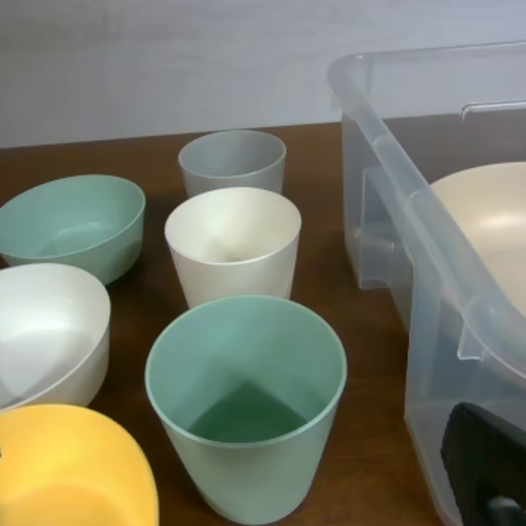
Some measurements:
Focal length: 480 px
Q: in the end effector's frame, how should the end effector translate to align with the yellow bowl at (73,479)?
7.4 cm to the left, then 12.6 cm down
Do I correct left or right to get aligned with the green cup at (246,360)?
Right
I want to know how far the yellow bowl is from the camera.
Approximately 23.3 cm
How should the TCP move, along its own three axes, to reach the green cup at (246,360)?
1.1 cm to the right, then 7.2 cm down, then 11.7 cm forward
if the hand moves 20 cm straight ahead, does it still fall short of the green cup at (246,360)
No
